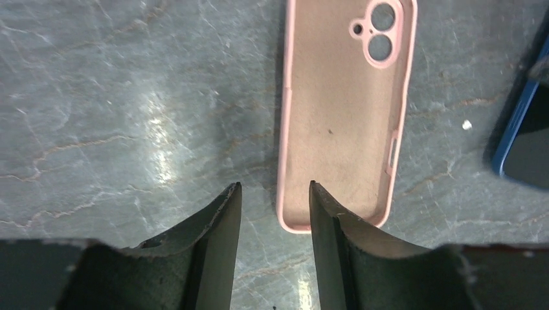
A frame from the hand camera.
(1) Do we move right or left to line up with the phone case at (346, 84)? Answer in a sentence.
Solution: For alignment with the phone case at (346, 84), the direction of travel is right.
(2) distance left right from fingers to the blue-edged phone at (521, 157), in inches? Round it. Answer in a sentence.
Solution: To be in line with the blue-edged phone at (521, 157), the fingertips should slide 7 inches right.
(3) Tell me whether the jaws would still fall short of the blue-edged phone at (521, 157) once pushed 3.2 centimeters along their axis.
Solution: yes
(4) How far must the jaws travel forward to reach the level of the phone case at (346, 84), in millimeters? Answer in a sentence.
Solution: The gripper's remaining advance to be level with the phone case at (346, 84) is 64 millimeters.
